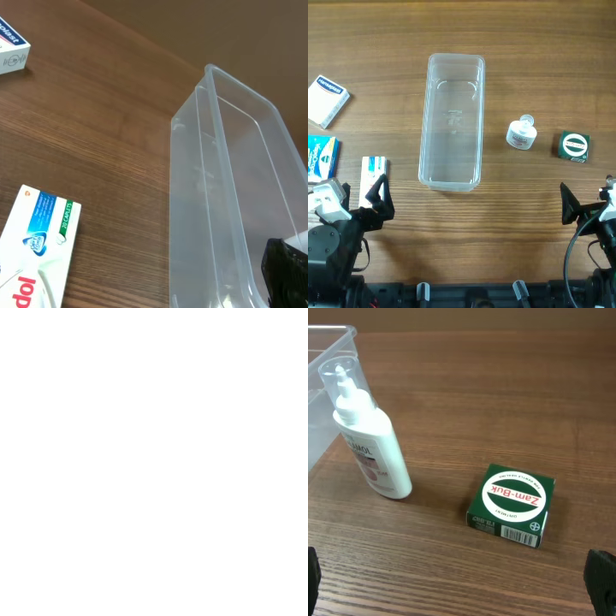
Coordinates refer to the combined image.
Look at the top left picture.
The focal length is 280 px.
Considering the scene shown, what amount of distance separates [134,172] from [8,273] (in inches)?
6.96

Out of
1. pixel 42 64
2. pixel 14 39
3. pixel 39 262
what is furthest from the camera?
pixel 42 64

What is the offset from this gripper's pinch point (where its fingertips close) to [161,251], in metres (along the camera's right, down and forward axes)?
(0.016, 0.062, 0.181)

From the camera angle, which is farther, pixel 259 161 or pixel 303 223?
pixel 259 161

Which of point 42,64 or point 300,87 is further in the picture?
point 300,87

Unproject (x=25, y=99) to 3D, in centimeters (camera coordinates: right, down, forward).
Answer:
(-14.1, -6.0, 29.4)

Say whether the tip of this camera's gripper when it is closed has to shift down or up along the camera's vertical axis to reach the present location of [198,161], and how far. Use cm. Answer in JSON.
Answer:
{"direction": "up", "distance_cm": 2.5}

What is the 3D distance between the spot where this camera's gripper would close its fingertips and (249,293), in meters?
0.113

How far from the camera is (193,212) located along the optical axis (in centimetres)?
26.8

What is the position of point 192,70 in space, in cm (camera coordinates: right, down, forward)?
(8.3, -18.0, 60.9)

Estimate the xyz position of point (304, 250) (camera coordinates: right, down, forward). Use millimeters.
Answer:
(149, 96, 287)

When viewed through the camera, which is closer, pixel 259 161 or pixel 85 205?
pixel 85 205

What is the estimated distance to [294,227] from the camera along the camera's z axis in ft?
1.016

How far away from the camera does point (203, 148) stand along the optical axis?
0.297 meters

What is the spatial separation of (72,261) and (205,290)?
4.14 inches

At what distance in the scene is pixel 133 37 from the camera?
0.551 meters

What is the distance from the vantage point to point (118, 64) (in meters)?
0.450

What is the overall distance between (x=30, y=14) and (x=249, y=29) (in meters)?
0.413

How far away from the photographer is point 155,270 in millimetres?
258

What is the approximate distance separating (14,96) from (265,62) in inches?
21.06

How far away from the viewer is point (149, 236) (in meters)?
0.278

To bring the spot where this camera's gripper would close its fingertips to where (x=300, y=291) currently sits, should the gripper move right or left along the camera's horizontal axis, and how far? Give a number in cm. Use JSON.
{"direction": "right", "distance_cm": 4.9}

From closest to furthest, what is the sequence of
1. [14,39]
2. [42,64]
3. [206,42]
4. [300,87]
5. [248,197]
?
[14,39], [42,64], [248,197], [206,42], [300,87]

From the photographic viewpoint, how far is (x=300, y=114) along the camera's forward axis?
72.8 cm

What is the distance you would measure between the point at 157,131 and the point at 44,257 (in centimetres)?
24.8

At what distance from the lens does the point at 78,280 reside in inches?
8.39

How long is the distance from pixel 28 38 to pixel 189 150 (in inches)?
10.35
